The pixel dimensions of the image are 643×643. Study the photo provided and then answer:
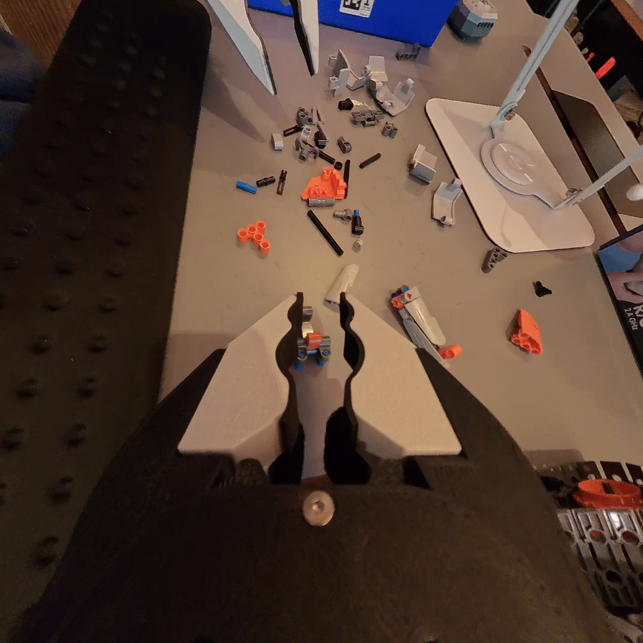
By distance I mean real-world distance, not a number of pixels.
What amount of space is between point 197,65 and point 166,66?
3.0 cm

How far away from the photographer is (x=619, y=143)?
1.442ft

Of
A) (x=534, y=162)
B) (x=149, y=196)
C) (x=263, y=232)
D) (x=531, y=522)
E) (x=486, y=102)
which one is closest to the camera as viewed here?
(x=531, y=522)

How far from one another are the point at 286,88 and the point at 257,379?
0.325 m

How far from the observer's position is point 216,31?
282mm

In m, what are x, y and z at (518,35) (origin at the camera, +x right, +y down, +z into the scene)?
(0.359, -0.521, 0.492)

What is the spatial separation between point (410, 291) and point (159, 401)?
6.97 inches

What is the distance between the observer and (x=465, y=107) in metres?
0.350

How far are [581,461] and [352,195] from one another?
28.9 centimetres

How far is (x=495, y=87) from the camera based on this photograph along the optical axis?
1.304ft

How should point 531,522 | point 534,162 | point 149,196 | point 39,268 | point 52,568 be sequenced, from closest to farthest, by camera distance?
point 531,522, point 52,568, point 39,268, point 149,196, point 534,162

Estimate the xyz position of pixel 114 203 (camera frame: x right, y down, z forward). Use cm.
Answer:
(-12.9, -7.4, 16.8)

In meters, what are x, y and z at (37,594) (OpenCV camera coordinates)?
(-0.110, 0.106, 0.104)

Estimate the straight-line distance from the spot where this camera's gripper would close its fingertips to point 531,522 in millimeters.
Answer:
121

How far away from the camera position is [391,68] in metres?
0.345

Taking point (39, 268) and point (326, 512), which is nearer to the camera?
point (326, 512)

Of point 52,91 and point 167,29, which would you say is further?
point 167,29

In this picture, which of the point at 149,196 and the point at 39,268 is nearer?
the point at 39,268

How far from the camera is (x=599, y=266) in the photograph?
30.8 centimetres

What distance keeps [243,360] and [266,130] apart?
0.253m

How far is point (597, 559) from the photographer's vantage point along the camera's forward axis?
127 millimetres

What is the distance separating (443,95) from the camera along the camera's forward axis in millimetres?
354

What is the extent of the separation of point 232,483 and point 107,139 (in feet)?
0.767

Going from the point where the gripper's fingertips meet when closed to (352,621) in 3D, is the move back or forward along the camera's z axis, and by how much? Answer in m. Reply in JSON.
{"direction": "back", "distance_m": 0.115}

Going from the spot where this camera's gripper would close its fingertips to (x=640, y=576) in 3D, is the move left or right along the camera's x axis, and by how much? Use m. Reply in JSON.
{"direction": "right", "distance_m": 0.143}

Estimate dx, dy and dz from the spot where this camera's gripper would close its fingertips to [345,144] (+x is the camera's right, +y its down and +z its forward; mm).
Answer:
(23, -159, 112)

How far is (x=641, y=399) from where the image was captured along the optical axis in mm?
250
